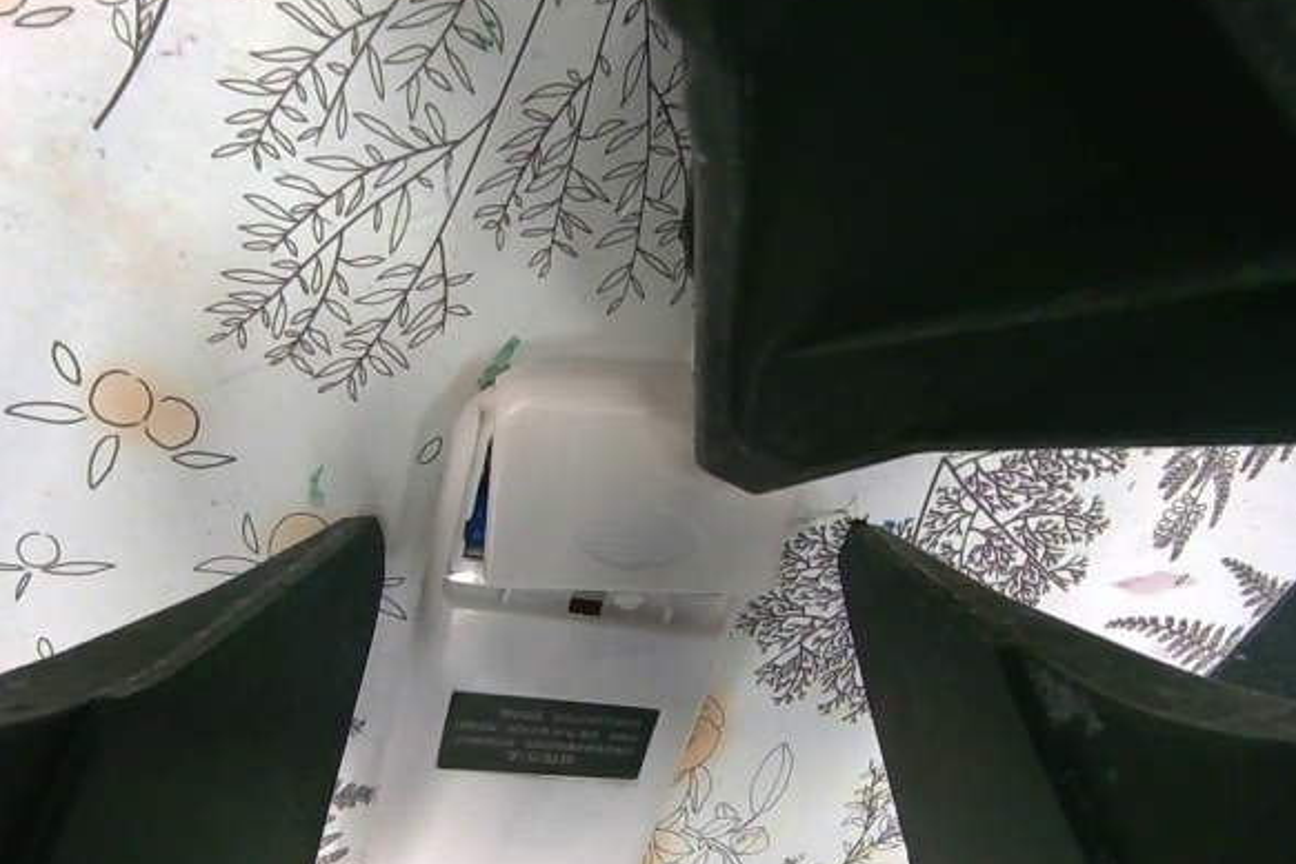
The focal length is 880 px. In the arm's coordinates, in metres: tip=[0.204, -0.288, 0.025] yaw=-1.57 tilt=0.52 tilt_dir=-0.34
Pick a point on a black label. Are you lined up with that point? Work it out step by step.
Black label: at (496, 734)
Where the gripper would land: (612, 541)
Offset right in the picture: about -0.022 m
Offset up in the picture: about -0.031 m
Picture right, in the arm's axes = (cos(yaw), sin(yaw)) = (cos(-1.57), sin(-1.57)) = (0.001, -1.000)
Picture up, in the arm's axes = (-sin(yaw), cos(yaw)) = (1.000, 0.001)
Move = offset right * picture right + offset up * picture up = -0.022 * (0.001, -1.000) + (-0.031) * (1.000, 0.001) = (-0.031, 0.022) m
New position = tip + move = (0.204, -0.288) + (-0.031, 0.022) = (0.173, -0.266) m
Length of the move = sqrt((-0.031)^2 + 0.022^2) = 0.038 m
Lined up (within 0.02 m)? 0.038 >= 0.02, so no
